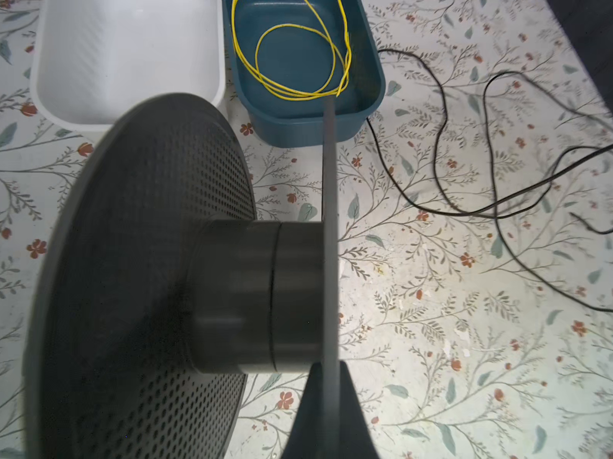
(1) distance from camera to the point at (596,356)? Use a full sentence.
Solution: The image puts the point at (596,356) at a depth of 0.289 metres.
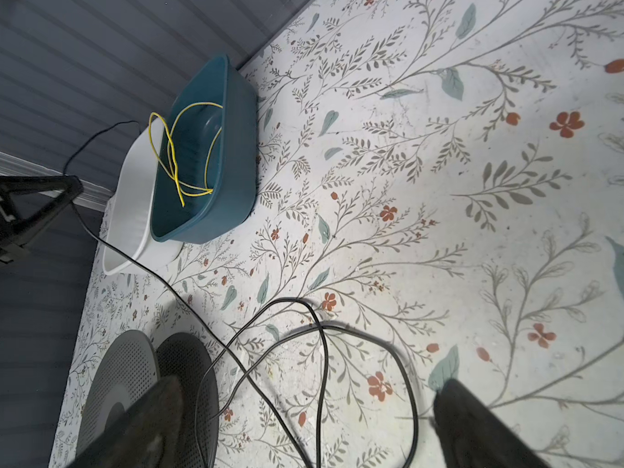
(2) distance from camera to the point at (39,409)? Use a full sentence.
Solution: The image puts the point at (39,409) at a depth of 0.654 metres.
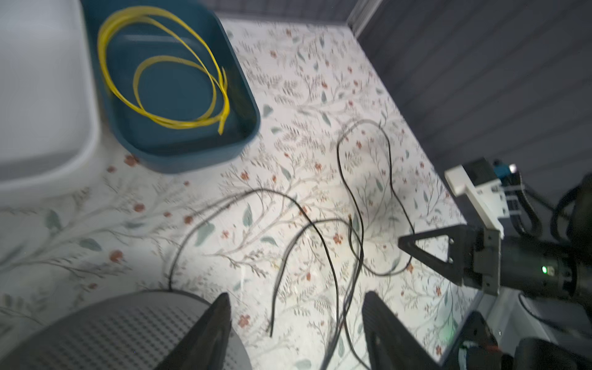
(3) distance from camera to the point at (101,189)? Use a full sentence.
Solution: The image puts the point at (101,189) at a depth of 0.242 metres.
